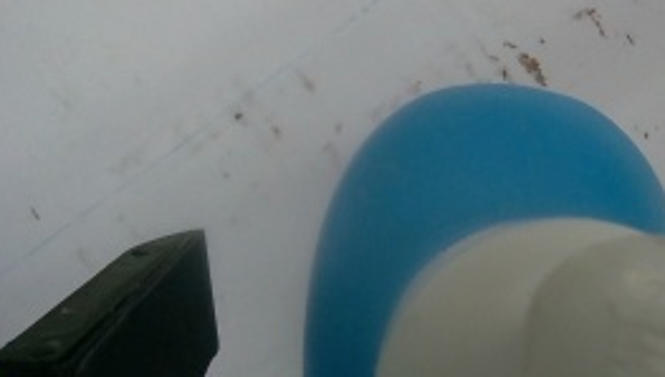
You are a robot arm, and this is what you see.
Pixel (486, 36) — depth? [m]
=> 0.226 m
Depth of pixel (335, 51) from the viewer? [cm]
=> 23.1 cm
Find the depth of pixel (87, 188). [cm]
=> 23.9 cm
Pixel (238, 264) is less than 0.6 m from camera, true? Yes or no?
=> yes
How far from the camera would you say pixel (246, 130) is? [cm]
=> 23.4 cm
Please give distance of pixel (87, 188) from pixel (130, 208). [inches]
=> 0.8 in
